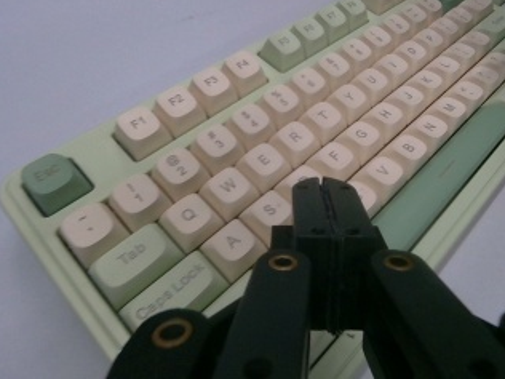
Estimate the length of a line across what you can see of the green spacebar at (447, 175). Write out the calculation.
True span ≈ 1.7 cm
Opposite edges: (431, 160), (461, 188)
Span in pixels = √((461 − 431)² + (188 − 160)²) = 41 px
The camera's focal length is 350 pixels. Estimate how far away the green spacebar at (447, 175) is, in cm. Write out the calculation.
Depth = focal length × true span ÷ span in pixels = 350 × 1.7 ÷ 41 = 14.5 cm
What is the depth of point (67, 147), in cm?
14.3
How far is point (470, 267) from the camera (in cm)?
15.5
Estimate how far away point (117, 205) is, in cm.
12.6
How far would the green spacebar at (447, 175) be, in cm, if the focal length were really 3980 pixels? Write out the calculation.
Depth = focal length × true span ÷ span in pixels = 3980 × 1.7 ÷ 41 = 165.0 cm
